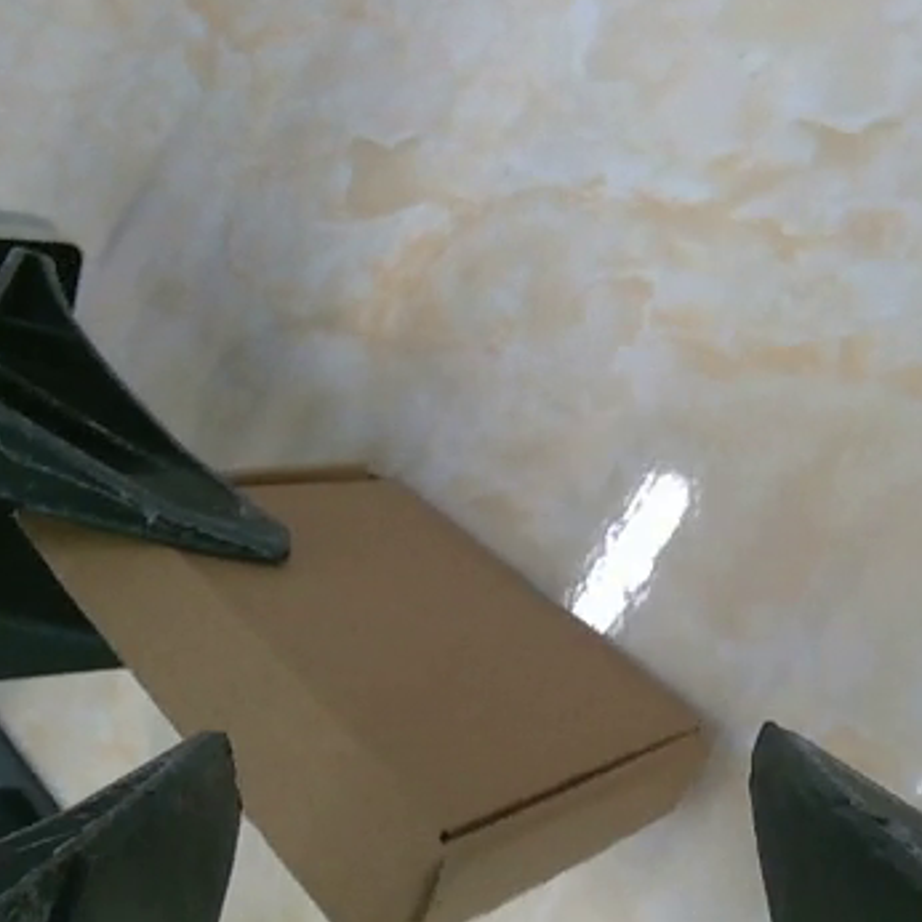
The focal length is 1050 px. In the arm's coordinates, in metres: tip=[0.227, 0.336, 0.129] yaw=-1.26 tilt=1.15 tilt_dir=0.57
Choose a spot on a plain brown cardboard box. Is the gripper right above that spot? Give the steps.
Plain brown cardboard box: pixel (443, 742)
Spot straight below the gripper: (740, 787)
Gap right in the picture ≈ -0.036 m
Gap up in the picture ≈ 0.006 m
Picture right, in the arm's axes = (cos(yaw), sin(yaw)) = (cos(-1.26), sin(-1.26)) = (0.306, -0.952)
Picture up, in the arm's axes = (-sin(yaw), cos(yaw)) = (0.952, 0.306)
Move = gap right · picture right + gap up · picture up = -0.036 · (0.306, -0.952) + 0.006 · (0.952, 0.306) = (-0.005, 0.036) m
New position = tip + move = (0.227, 0.336) + (-0.005, 0.036) = (0.222, 0.372) m
Distance to move = √((-0.005)² + 0.036²) = 0.036 m
Lined up (within 0.02 m)? 0.036 ≥ 0.02, so no
